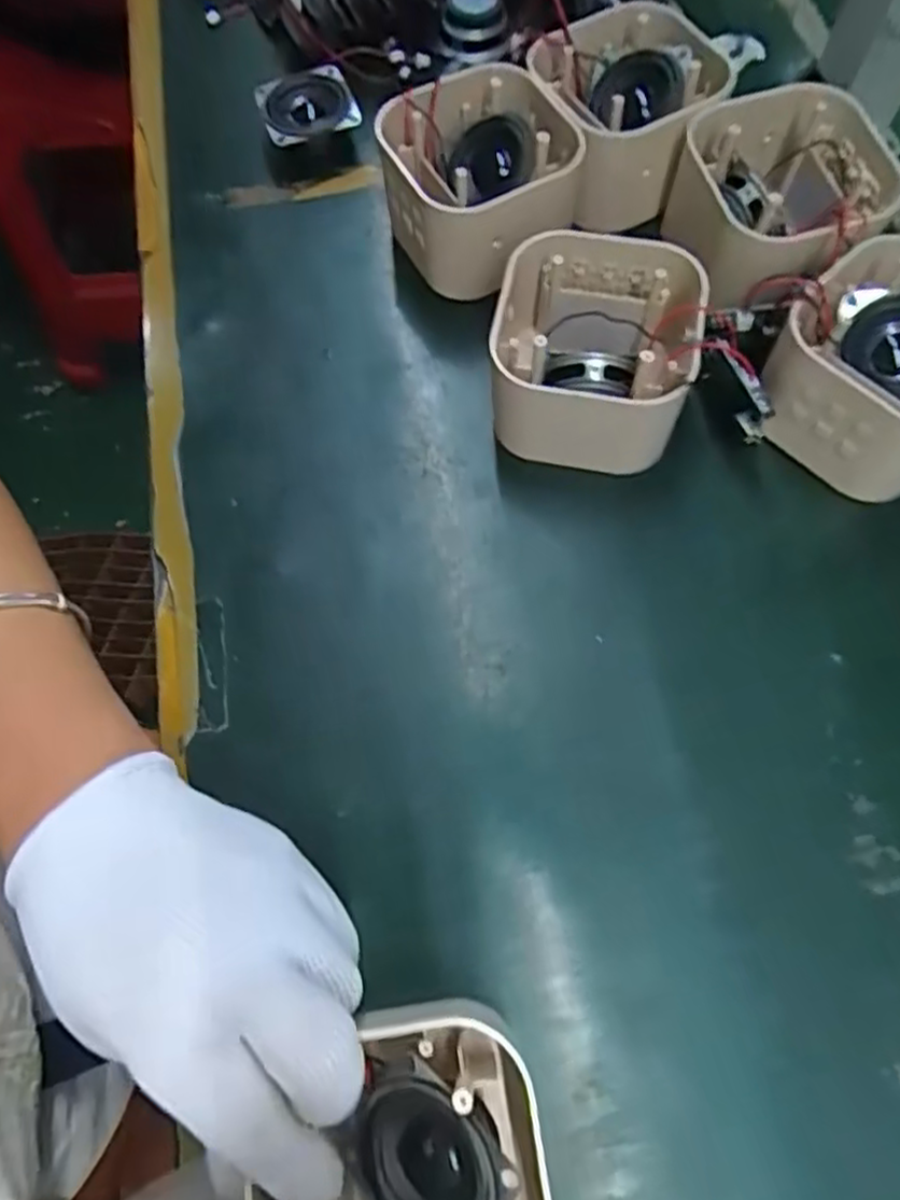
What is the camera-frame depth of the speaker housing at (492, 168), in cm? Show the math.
Opposite edges: (481, 64), (481, 299)
True span across the line of sight ≈ 12.2 cm
Span in pixels = 299 - 64 = 235 px
Focal length ≈ 760 px
Distance = focal length · true span / span in pixels = 760 · 12.2 / 235 = 39.5 cm
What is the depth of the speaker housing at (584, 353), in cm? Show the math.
Opposite edges: (598, 233), (598, 473)
True span across the line of sight ≈ 11.3 cm
Span in pixels = 473 - 233 = 240 px
Distance = focal length · true span / span in pixels = 760 · 11.3 / 240 = 35.8 cm
